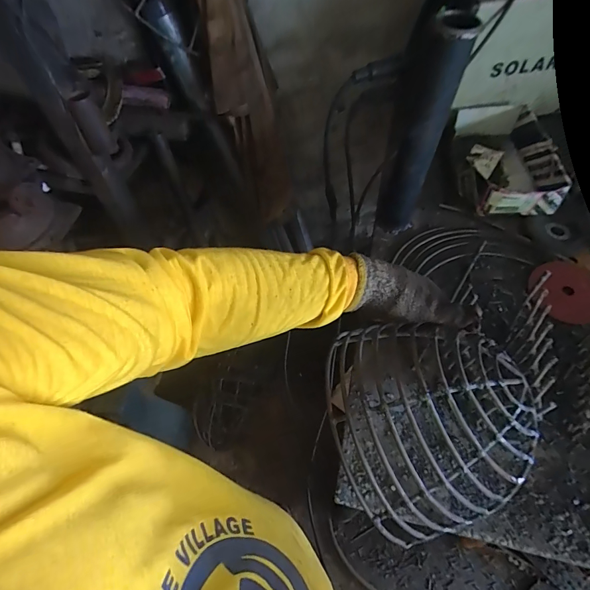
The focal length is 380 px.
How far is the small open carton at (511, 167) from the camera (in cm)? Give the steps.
Edges: (455, 175), (569, 175)
Physical size ≈ 20.1 cm
Size in the image = 569 - 455 = 114 px
Depth = focal length × physical size / size in the image = 380 × 20.1 / 114 = 67.0 cm
